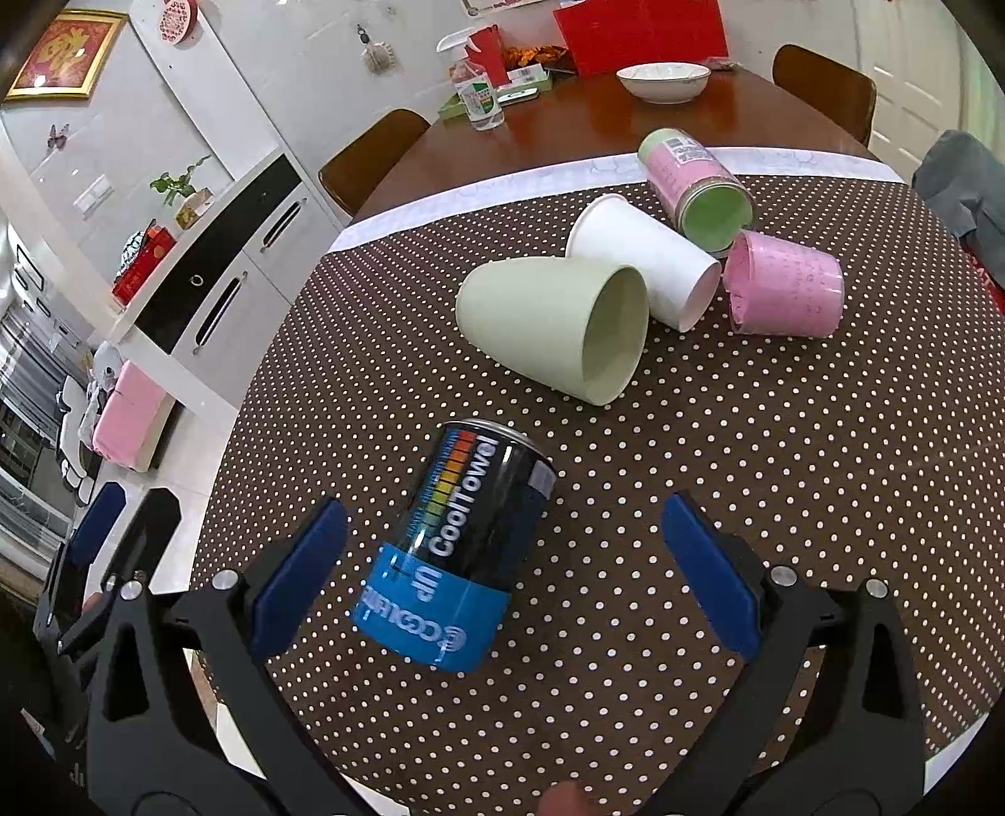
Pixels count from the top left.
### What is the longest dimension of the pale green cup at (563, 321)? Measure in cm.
12.1

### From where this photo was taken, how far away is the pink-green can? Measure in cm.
22.6

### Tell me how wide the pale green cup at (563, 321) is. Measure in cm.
7.2

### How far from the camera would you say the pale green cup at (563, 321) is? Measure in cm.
18.5

